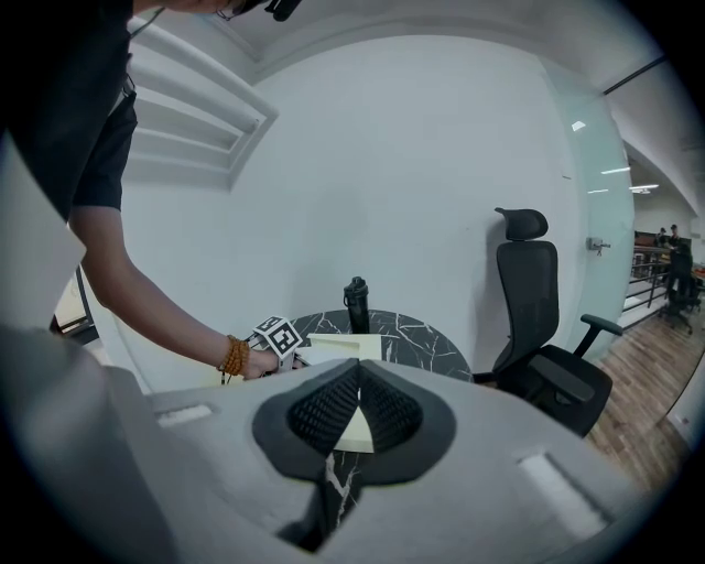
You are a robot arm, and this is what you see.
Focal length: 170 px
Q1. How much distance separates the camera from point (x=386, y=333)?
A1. In camera coordinates, point (x=386, y=333) has a depth of 62.4 centimeters.

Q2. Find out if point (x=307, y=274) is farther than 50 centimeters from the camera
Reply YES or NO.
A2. YES

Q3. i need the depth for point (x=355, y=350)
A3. The depth of point (x=355, y=350) is 49.6 centimeters.

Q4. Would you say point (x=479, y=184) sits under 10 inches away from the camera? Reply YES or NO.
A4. NO

